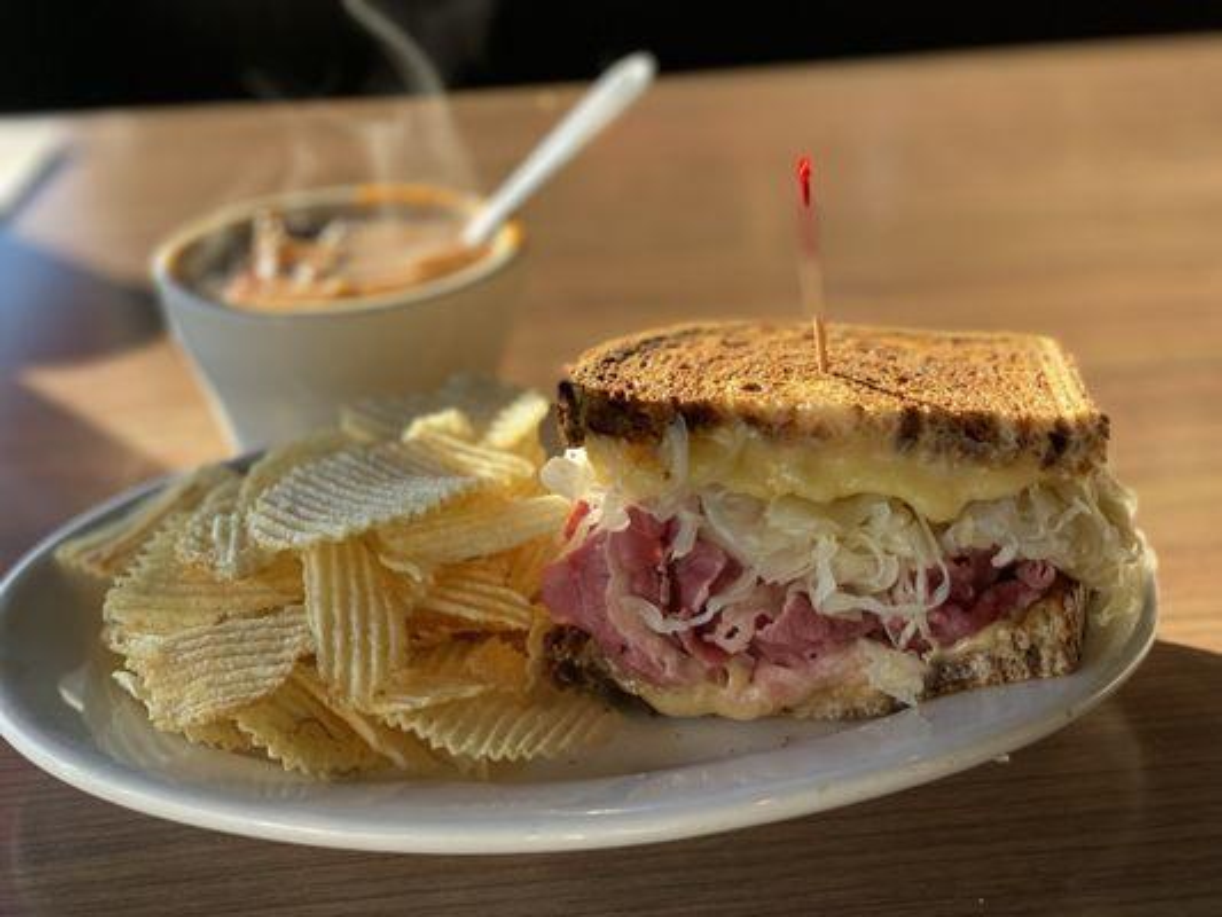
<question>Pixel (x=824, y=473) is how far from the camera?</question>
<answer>~58.3 cm</answer>
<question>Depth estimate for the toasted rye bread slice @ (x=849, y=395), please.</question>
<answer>~59.2 cm</answer>
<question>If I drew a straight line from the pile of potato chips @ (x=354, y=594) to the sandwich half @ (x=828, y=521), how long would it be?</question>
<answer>~10.9 cm</answer>
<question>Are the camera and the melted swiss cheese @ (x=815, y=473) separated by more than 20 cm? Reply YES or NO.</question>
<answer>YES</answer>
